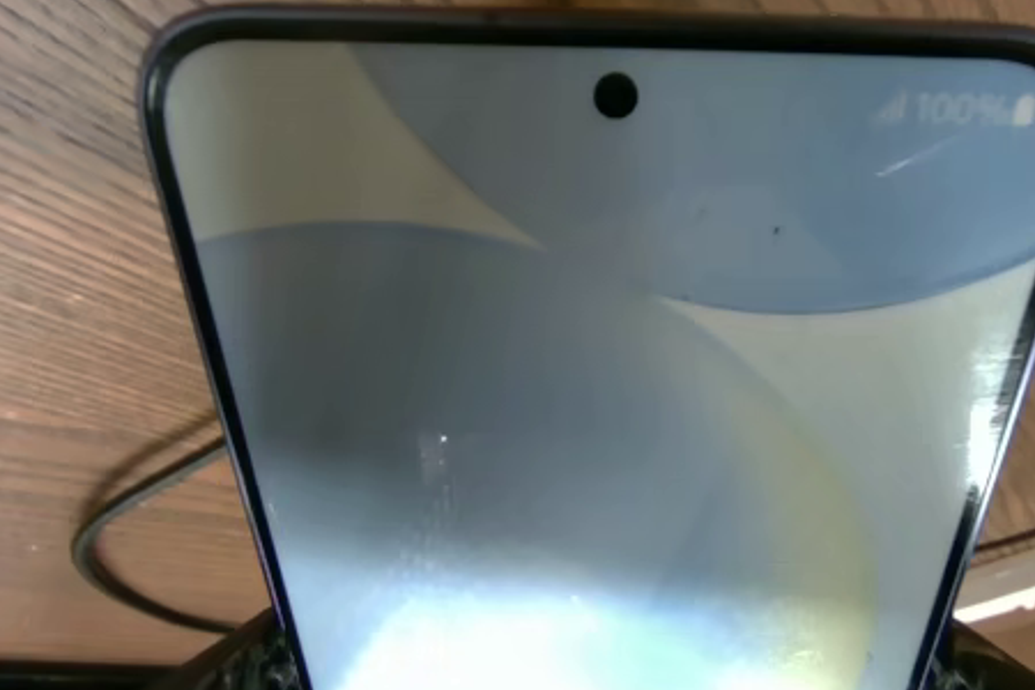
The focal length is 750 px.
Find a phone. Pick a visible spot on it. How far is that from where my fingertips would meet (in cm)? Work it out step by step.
Where the fingertips would meet: pixel (615, 650), depth ≈ 9.5 cm
Phone: pixel (624, 265), depth ≈ 6.2 cm
Ahead = object depth − fingertip depth = 6.2 − 9.5 = -3.3 cm
Right of the fingertips ≈ 0.1 cm
Down from the fingertips ≈ -4.4 cm
Straight-line distance = √(ahead² + right² + down²) = √((-3.3)² + 0.1² + (-4.4)²) = 5.5 cm
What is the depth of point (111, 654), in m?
0.327
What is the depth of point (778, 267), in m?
0.062
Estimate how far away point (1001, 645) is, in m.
0.836
